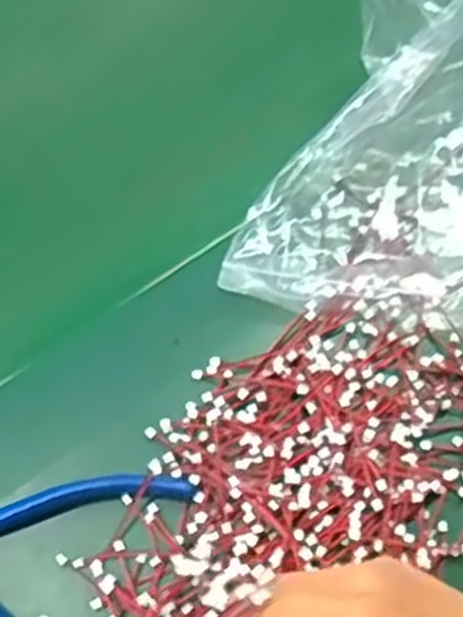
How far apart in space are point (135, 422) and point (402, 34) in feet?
1.300

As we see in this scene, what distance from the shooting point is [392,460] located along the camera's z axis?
15.64 inches

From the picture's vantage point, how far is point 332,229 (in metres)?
0.459

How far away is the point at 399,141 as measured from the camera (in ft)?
1.581

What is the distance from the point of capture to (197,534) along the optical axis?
388mm

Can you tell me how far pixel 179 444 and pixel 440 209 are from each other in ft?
0.613

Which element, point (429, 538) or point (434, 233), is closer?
point (429, 538)

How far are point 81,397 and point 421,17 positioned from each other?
402 mm

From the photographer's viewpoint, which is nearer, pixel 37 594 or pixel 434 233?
pixel 37 594

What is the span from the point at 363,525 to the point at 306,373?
0.080m

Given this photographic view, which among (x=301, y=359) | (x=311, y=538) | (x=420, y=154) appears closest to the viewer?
(x=311, y=538)

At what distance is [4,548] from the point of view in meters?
0.393

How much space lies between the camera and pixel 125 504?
39.7 cm

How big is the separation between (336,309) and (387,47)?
0.461 feet

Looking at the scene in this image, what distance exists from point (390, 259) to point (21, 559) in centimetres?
23.4

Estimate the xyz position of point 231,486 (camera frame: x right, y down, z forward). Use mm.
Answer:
(0, 83, 391)

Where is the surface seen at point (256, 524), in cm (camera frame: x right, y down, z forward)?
(1.1, 9.8, 38.1)

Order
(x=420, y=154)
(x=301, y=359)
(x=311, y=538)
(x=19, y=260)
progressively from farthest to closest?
(x=19, y=260)
(x=420, y=154)
(x=301, y=359)
(x=311, y=538)

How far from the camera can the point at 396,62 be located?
0.460 meters

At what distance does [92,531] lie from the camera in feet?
1.286

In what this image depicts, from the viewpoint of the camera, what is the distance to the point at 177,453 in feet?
1.324

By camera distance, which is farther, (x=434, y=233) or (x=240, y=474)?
(x=434, y=233)

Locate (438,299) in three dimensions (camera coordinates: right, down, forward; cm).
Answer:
(10.6, -0.4, 43.9)
